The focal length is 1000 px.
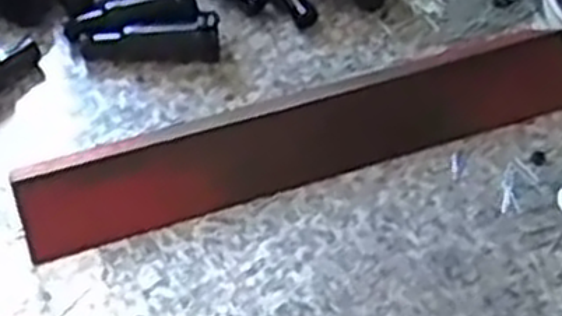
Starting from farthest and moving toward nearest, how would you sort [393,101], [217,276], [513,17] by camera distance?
[513,17]
[393,101]
[217,276]

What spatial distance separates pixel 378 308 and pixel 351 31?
158 mm

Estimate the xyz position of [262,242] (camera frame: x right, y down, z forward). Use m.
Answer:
(-0.008, 0.036, 0.429)

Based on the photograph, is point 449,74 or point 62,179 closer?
point 62,179

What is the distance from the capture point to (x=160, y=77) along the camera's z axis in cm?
48.2

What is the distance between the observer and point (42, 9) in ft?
1.616

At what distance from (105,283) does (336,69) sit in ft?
0.517

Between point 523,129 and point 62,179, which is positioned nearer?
point 62,179

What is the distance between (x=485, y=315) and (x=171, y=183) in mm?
143

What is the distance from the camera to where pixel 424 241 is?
1.417 ft

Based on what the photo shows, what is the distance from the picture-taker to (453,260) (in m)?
0.427

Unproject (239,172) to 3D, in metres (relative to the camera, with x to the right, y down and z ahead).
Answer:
(-0.018, 0.006, 0.445)

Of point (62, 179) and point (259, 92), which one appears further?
point (259, 92)

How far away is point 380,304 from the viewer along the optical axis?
41.3 cm

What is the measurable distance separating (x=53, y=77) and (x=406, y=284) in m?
0.197

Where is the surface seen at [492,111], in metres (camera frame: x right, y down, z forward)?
(0.100, -0.022, 0.475)

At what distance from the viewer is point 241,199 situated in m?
0.445

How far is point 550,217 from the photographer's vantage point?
0.441 m

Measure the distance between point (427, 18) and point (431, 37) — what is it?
0.013 m

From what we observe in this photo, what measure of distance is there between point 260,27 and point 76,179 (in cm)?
13.6

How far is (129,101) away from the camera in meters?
0.473

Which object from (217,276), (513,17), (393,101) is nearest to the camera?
(217,276)

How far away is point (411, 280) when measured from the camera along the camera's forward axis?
0.421 m
